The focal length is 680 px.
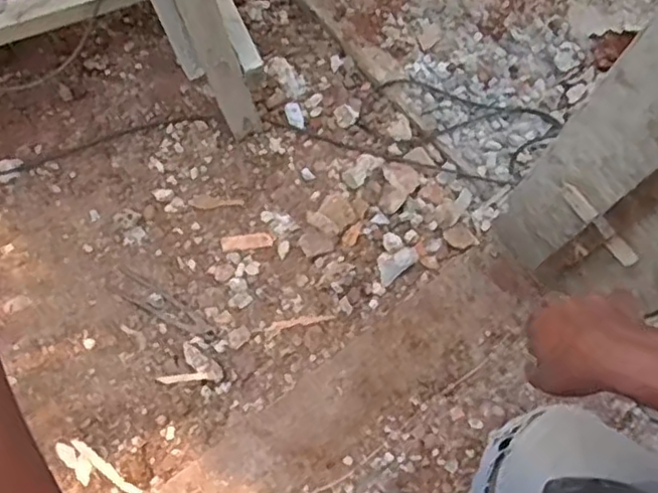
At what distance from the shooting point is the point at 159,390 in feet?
4.673

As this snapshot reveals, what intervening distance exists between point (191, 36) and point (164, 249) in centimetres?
47.7

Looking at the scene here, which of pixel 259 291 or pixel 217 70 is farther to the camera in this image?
pixel 259 291

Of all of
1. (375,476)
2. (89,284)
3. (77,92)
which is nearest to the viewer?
(375,476)

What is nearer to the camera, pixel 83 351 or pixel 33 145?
pixel 83 351

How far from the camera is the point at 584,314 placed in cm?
52.3

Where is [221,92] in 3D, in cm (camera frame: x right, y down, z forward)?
(-22.5, -32.5, 142.0)

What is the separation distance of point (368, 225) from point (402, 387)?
0.361 meters

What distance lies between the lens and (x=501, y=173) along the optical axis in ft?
5.108

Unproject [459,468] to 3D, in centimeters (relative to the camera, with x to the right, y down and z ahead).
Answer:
(25.3, 43.1, 131.3)

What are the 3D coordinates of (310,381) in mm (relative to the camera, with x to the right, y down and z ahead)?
(-39, 283, 1411)

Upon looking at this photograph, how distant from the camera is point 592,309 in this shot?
52.4cm

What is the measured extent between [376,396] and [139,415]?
19.59 inches

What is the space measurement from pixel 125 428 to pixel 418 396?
611mm

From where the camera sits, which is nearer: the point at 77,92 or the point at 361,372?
the point at 361,372

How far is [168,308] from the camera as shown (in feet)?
4.814

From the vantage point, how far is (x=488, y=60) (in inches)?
64.50

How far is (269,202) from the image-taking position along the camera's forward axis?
61.35 inches

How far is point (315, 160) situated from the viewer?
1.597 meters

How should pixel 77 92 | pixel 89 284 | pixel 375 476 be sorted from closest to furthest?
pixel 375 476
pixel 89 284
pixel 77 92

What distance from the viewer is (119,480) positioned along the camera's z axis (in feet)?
4.477

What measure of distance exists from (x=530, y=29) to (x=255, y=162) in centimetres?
73.1

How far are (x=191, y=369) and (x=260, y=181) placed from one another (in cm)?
45.8
